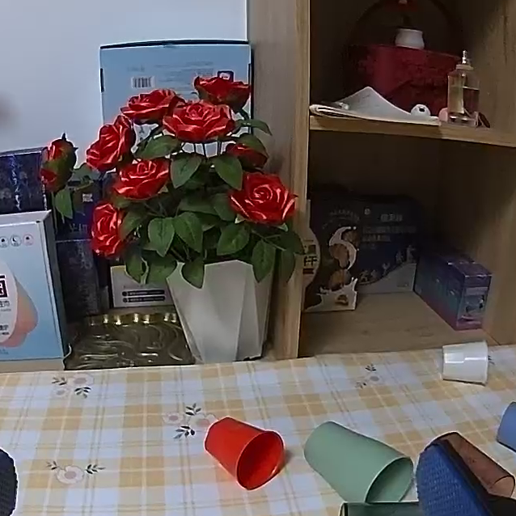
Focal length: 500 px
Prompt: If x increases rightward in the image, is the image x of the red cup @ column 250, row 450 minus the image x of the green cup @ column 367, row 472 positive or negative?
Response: Negative

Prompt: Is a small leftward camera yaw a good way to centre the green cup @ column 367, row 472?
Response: No

